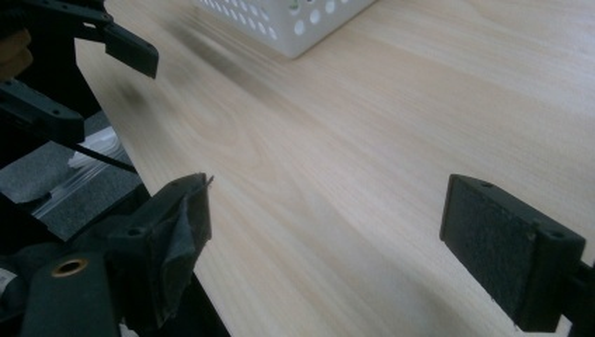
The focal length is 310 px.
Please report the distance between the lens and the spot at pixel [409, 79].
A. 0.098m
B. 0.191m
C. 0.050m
B.

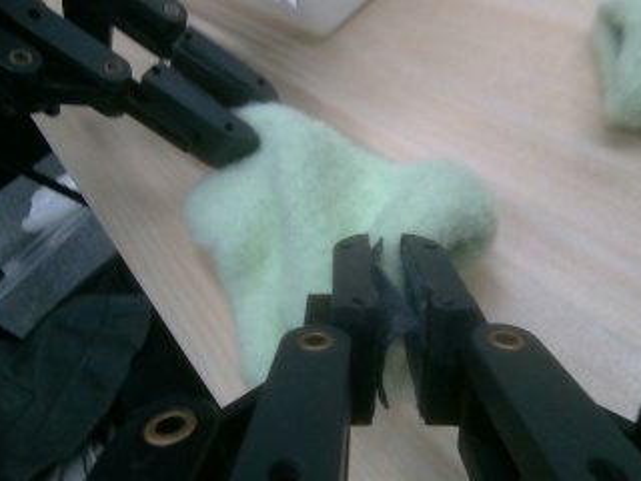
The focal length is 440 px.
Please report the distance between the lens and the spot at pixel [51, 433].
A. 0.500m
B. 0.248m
B.

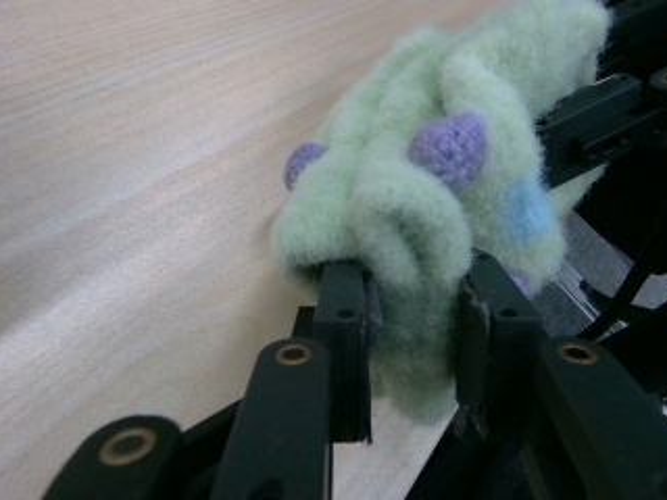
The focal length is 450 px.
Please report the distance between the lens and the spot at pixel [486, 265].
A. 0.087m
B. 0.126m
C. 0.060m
A.

